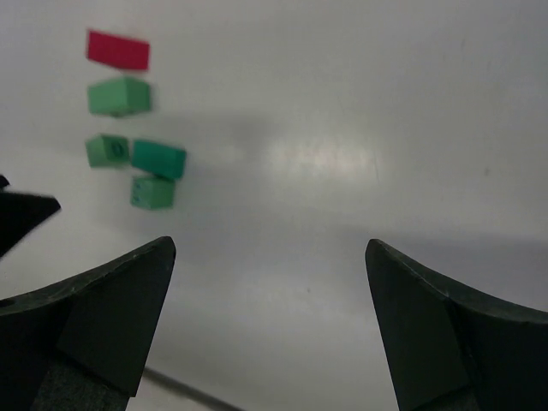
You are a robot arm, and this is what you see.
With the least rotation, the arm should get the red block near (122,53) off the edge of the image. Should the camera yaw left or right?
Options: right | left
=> right
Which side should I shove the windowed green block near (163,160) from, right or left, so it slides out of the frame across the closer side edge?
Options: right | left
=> right
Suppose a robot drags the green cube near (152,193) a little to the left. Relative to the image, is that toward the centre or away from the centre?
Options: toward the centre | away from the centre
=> away from the centre
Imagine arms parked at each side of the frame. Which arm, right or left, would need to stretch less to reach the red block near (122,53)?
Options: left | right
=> left
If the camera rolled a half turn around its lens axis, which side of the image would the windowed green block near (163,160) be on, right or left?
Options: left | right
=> right
